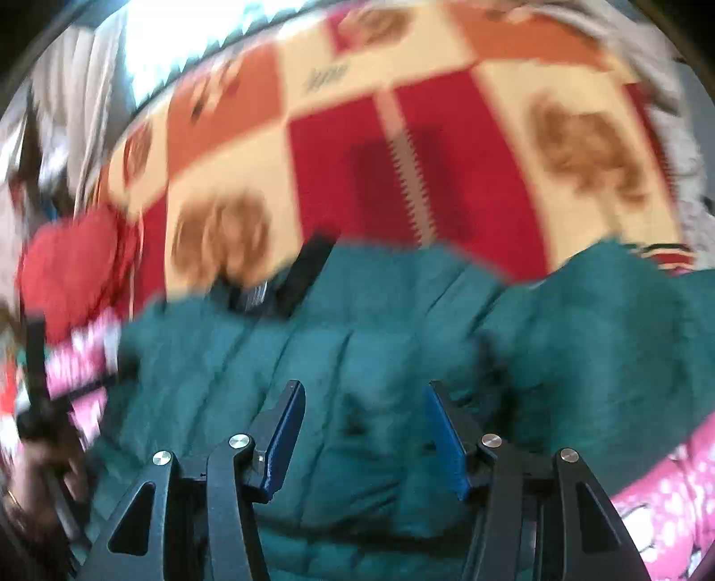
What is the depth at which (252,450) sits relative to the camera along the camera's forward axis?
0.237 feet

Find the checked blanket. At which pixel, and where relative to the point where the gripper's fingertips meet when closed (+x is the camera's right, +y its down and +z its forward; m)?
(401, 156), offset (0.045, -0.215, 0.138)

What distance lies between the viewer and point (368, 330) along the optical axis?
0.22 metres

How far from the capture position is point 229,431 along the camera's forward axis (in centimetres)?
18.8

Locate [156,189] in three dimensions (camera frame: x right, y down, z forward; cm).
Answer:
(-38.3, -24.0, 37.2)

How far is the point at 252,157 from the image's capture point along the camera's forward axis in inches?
12.07

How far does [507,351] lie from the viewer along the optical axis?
16.6 cm

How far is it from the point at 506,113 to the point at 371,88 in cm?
16.6

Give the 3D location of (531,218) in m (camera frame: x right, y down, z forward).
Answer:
(0.182, -0.105, 0.240)

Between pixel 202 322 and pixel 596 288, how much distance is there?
1.177ft

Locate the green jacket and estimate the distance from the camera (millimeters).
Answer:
(357, 357), 207 millimeters

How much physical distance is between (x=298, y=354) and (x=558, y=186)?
32.3 cm

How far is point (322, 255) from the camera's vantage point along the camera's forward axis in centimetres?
25.9

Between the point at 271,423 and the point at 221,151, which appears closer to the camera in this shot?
the point at 271,423

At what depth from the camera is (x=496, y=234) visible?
0.838ft

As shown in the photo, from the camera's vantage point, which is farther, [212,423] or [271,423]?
[212,423]

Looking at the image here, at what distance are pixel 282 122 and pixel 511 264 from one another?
0.33m

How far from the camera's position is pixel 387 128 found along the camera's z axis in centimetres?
26.3

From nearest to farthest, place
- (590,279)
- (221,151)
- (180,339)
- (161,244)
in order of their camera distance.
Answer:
(590,279)
(180,339)
(221,151)
(161,244)
